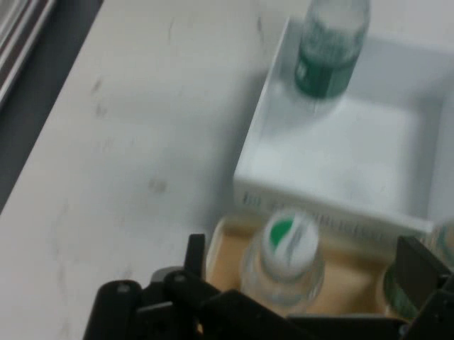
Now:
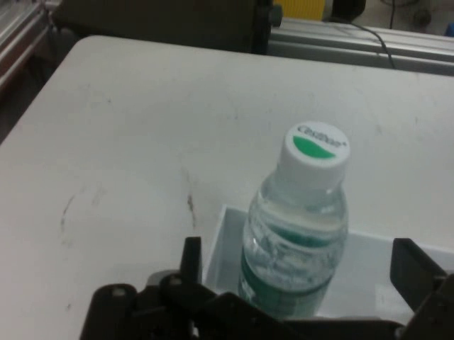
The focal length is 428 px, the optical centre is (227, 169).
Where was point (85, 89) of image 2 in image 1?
out of view
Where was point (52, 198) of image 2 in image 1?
[151, 20]
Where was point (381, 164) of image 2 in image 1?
out of view
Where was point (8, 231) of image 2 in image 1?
[125, 42]
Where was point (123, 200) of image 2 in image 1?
[202, 22]
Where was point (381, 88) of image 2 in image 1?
out of view
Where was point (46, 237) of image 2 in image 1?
[152, 47]
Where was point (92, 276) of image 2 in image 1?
[187, 72]
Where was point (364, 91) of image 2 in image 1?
out of view
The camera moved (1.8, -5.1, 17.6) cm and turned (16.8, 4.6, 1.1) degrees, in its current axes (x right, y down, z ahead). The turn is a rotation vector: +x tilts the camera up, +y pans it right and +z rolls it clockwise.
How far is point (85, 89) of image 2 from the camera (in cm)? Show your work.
In image 1: out of view, so can't triangulate
Estimated depth: about 52.3 cm
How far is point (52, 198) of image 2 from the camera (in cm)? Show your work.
In image 1: (151, 20)
Lens distortion: small
Corrected for the turn = (151, 20) rotated by (-16.8, -4.6, -1.1) degrees = (118, 152)
Parallax in x = 118 - 52 = 66 px
Pixels from centre = 118 - 227 = -109 px
Depth = (focal length * move right - pixels from centre * move ahead) / parallax = (428 * 1.8 - (-109) * 17.6) / 66 = (770.4 - (-1918.4)) / 66 = 2688.8 / 66 = 40.7 cm
